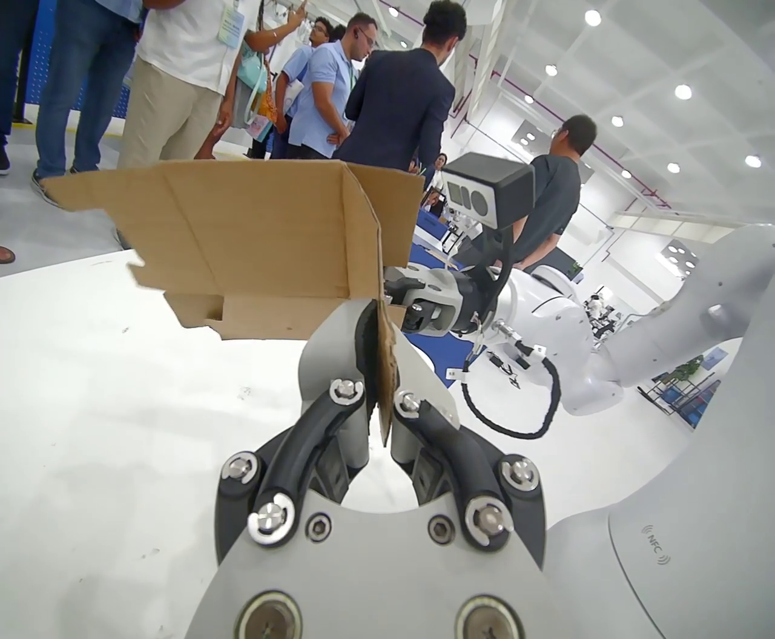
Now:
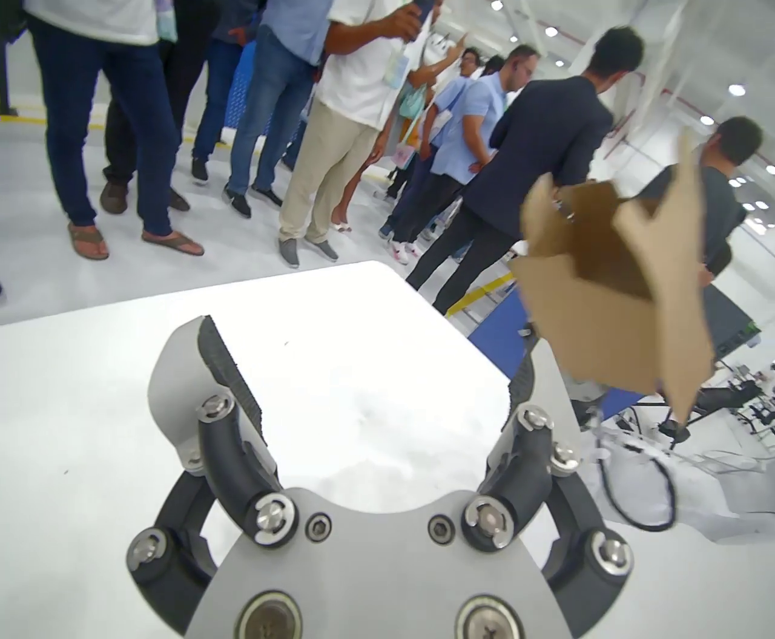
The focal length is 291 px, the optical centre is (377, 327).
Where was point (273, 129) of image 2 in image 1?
[90, 99]
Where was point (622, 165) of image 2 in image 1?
[466, 143]
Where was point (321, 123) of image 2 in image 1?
[148, 86]
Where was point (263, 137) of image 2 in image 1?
[77, 110]
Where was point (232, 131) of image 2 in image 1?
[36, 106]
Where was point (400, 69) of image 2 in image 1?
[235, 27]
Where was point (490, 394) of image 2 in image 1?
hidden
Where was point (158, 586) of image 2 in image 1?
on the gripper
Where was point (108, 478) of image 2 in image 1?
out of view
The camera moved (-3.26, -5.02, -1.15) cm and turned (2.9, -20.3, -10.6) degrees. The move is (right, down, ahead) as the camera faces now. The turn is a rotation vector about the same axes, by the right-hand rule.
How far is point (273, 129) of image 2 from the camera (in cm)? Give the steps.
Same point in image 1: (90, 99)
Lens distortion: too large to triangulate
Depth ≈ 186.8 cm
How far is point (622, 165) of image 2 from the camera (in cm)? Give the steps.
Same point in image 1: (466, 143)
Lens distortion: too large to triangulate
Depth ≈ 547.4 cm
